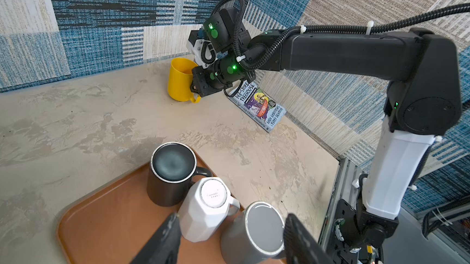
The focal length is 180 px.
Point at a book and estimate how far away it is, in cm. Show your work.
Location: (250, 99)
Endpoints: (240, 88), (278, 122)
Size in the image = √((278 - 240)² + (122 - 88)²) = 51 px
Actual size ≈ 18.3 cm
Depth = focal length × actual size / size in the image = 180 × 18.3 / 51 = 64.6 cm
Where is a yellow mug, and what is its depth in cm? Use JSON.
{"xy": [181, 77], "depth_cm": 49.5}
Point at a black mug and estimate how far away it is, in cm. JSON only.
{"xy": [174, 168], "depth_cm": 32.3}
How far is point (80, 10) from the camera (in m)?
0.436
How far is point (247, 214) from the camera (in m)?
0.301
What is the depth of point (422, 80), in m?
0.242
